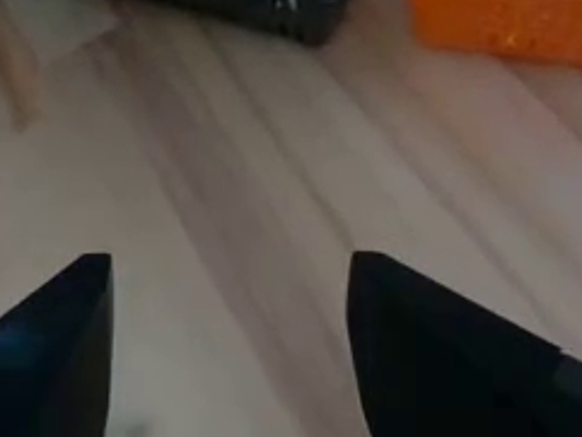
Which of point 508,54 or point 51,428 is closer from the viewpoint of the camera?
point 51,428

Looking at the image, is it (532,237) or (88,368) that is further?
(532,237)

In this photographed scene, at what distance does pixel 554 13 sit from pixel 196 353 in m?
0.174

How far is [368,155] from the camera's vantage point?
1.037 feet

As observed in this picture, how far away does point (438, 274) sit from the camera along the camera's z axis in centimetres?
29.8

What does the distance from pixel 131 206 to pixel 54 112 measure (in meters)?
0.060

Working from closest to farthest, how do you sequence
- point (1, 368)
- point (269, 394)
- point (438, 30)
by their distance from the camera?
point (1, 368) < point (269, 394) < point (438, 30)

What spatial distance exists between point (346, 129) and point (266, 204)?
4.5 cm

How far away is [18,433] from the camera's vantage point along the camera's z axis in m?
0.059

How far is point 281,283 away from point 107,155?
9.1 cm

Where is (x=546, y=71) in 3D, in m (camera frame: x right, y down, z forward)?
(0.099, -0.059, 0.327)

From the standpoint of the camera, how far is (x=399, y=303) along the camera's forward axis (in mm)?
91

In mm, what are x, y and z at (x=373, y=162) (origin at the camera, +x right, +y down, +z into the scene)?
(31, -22, 315)

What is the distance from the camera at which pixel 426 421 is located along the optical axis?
8.7cm

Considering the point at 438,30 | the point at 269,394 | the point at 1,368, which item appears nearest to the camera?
the point at 1,368

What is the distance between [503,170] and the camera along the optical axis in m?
0.312

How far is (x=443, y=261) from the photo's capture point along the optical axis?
299 mm

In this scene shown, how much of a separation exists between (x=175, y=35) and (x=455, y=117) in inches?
4.87

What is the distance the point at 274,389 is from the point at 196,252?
59 mm

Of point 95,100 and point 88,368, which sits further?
point 95,100

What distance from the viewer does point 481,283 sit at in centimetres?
29.5

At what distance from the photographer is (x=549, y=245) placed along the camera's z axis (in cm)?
30.0

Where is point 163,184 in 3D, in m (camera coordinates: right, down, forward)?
(-0.052, -0.014, 0.315)
